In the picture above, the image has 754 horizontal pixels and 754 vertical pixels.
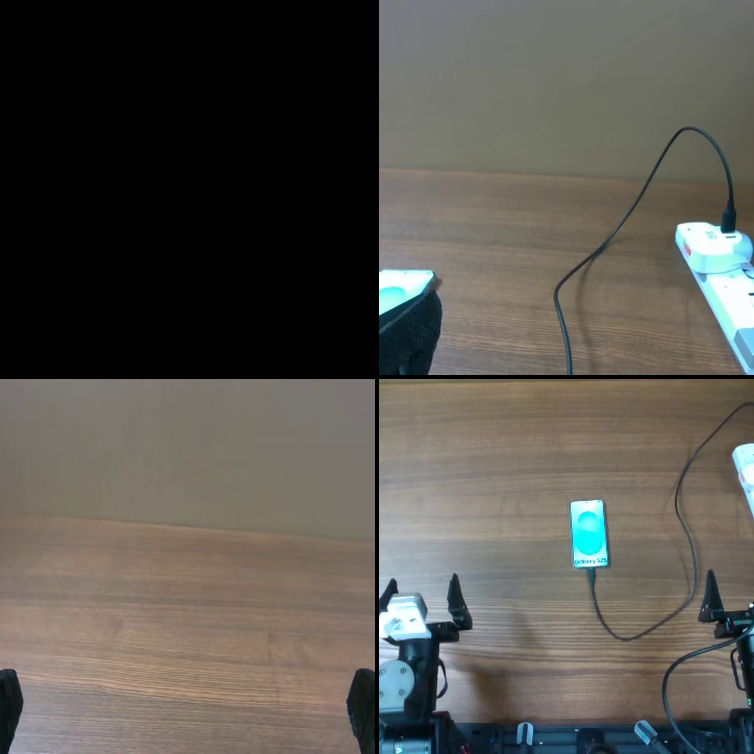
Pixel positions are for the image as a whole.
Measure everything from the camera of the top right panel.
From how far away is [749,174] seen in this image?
59.8 cm

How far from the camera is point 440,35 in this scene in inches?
22.97

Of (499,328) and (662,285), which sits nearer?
(499,328)

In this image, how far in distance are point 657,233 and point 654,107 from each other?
233 mm

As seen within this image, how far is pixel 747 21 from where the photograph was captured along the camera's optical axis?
0.49 metres

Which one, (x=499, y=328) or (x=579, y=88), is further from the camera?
(x=579, y=88)

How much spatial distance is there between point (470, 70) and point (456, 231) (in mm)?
287

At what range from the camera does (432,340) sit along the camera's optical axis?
0.10 meters

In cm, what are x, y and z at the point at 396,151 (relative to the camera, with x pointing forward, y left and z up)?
(69.4, 32.8, 7.0)

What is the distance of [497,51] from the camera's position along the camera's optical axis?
0.58m

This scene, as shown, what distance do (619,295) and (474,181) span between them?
38.0cm

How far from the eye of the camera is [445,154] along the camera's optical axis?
0.68 m

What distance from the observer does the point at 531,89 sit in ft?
1.96

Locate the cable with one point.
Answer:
[602, 247]

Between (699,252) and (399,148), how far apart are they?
59.6 centimetres

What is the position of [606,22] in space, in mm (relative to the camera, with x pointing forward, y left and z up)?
(530, -65, 262)

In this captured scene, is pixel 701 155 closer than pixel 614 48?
No

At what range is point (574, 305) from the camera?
0.35 m
